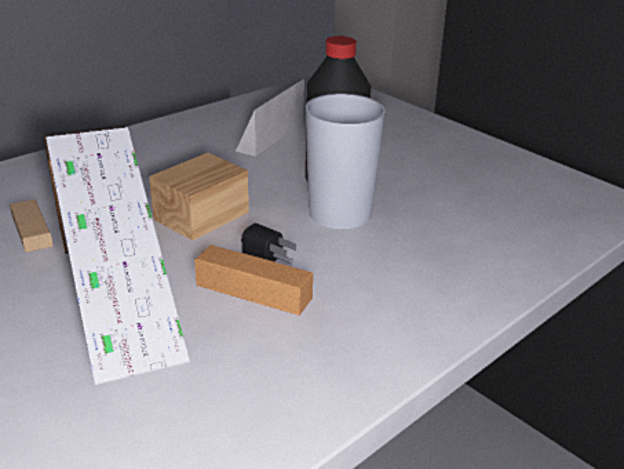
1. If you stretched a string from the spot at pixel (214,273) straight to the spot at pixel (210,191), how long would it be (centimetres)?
roughly 9.9 cm
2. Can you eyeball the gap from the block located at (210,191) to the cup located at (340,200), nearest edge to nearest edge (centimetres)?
roughly 5.6 cm
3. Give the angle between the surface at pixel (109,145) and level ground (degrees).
roughly 27 deg
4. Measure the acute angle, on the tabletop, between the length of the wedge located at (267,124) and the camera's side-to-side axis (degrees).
roughly 63 deg
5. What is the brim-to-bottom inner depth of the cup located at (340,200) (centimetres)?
roughly 10.3 cm
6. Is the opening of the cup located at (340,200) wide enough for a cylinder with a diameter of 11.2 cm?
no
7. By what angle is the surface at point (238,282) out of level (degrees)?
roughly 90 deg
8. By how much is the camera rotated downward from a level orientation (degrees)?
roughly 32 deg
